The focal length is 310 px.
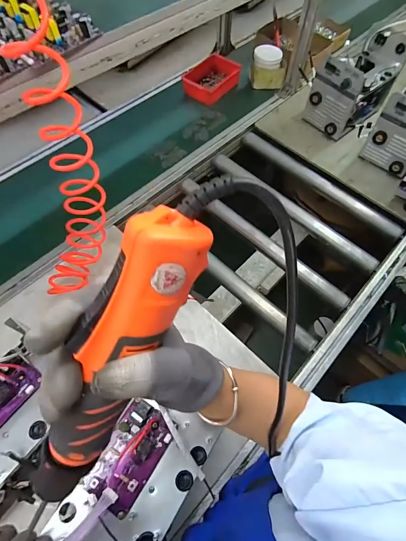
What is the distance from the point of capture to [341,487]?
18.8cm

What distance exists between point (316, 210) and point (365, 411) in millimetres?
942

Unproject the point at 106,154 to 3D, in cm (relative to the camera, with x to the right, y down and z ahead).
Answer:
(-30.4, -37.1, 101.2)

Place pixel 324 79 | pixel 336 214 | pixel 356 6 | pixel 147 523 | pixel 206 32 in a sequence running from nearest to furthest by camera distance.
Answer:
pixel 147 523, pixel 324 79, pixel 336 214, pixel 206 32, pixel 356 6

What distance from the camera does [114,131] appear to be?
1068mm

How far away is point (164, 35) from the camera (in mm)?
653

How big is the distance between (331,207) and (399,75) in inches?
18.13

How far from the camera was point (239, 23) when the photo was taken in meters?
1.404

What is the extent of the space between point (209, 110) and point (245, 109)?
0.415 feet

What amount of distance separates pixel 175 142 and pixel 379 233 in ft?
2.273

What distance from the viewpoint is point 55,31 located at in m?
0.529

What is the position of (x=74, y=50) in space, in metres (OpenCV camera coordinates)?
(-0.216, -0.373, 0.539)

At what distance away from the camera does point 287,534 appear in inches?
9.88

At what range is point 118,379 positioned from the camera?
17.1 centimetres

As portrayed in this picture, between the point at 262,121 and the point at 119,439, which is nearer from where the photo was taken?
the point at 119,439

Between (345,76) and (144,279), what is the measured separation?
0.993 meters

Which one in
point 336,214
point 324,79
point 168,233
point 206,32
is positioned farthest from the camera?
point 206,32

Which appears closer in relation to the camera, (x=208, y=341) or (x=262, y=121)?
(x=208, y=341)

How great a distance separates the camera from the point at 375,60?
99.2cm

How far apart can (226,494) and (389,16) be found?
6.446ft

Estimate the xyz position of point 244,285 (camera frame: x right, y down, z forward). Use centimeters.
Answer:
(10.8, 4.0, 79.8)

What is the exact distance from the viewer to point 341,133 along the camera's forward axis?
997 millimetres
